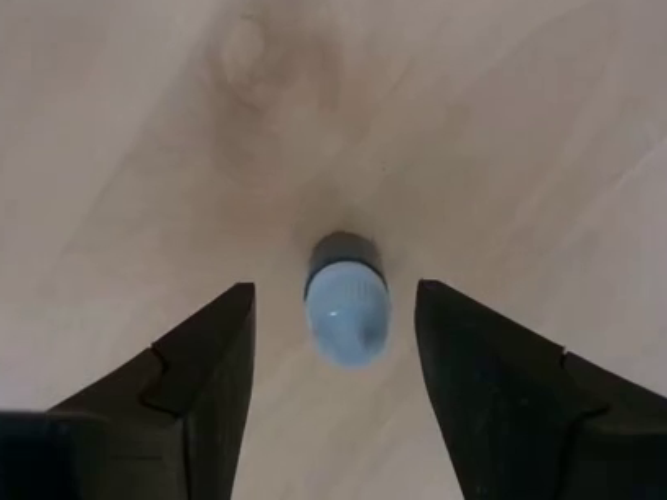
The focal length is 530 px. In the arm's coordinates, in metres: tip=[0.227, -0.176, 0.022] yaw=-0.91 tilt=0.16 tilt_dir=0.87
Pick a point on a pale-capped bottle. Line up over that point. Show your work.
Pale-capped bottle: at (347, 301)
Spot straight below the gripper: (318, 286)
Gap right in the image: about 0.006 m
Gap up in the image: about -0.002 m
Image right, in the arm's axes = (cos(yaw), sin(yaw)) = (cos(-0.91), sin(-0.91)) = (0.614, -0.790)
Image up, in the arm's axes = (-sin(yaw), cos(yaw)) = (0.790, 0.614)
Move = gap right * image right + gap up * image up = 0.006 * (0.614, -0.790) + (-0.002) * (0.790, 0.614) = (0.002, -0.006) m
Target = tip + move = (0.227, -0.176) + (0.002, -0.006) = (0.229, -0.182) m
Length of the move = sqrt(0.002^2 + (-0.006)^2) = 0.006 m
Lined up before moving (within 0.02 m)? 0.006 < 0.02, so yes
